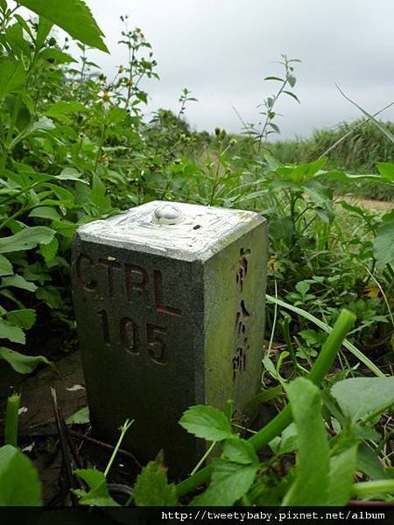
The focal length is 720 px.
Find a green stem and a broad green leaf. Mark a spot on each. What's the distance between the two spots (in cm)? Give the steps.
Green stem: pixel (285, 413), depth ≈ 46.9 cm
Broad green leaf: pixel (308, 446), depth ≈ 41.3 cm
Gap in the image plane ≈ 1.0 cm
Depth gap = 46.9 − 41.3 = 5.6 cm
Distance = √(gap in the image plane² + depth gap²) = √(1.0² + 5.6²) = 5.7 cm
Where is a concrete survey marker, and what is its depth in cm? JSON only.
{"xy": [170, 319], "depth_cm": 70.6}
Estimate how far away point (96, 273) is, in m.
0.742
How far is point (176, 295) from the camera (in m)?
0.693
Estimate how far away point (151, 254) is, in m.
0.694
